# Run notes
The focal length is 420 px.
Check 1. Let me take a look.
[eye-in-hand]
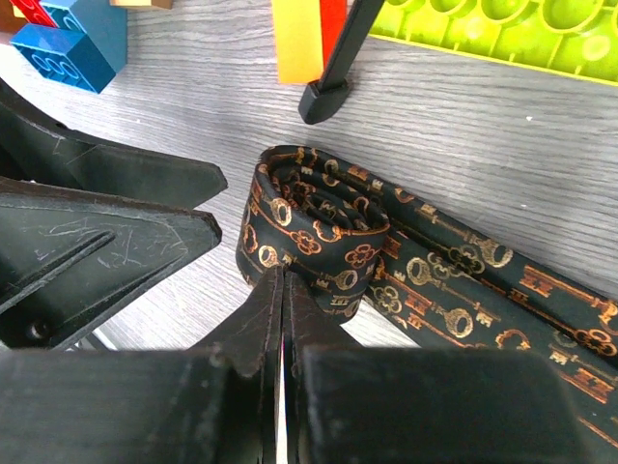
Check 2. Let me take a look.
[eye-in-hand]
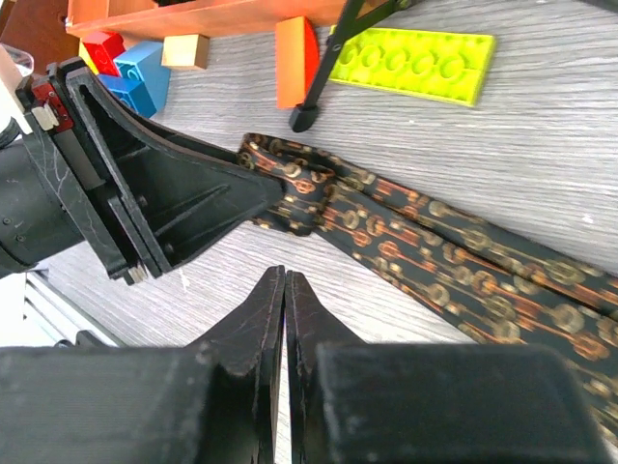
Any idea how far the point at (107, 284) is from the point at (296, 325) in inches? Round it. Between the point at (107, 284) and the point at (296, 325), the distance is 17 inches.
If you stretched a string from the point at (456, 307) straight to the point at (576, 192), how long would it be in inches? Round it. The point at (456, 307) and the point at (576, 192) sit about 3 inches from each other.
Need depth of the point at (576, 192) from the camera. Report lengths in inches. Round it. The distance between the lens and the point at (576, 192) is 7 inches.
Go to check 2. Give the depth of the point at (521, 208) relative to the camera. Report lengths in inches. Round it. Relative to the camera, the point at (521, 208) sits at a depth of 8 inches.
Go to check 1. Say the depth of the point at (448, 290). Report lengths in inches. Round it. The camera is separated from the point at (448, 290) by 6 inches.
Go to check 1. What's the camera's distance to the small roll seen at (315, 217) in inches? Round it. The distance between the lens and the small roll seen at (315, 217) is 6 inches.
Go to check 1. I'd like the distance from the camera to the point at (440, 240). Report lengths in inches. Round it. The distance from the camera to the point at (440, 240) is 6 inches.
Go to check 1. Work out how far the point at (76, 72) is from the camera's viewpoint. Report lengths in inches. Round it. The point at (76, 72) has a depth from the camera of 10 inches.
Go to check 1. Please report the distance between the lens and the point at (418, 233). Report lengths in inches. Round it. The point at (418, 233) lies at roughly 6 inches from the camera.
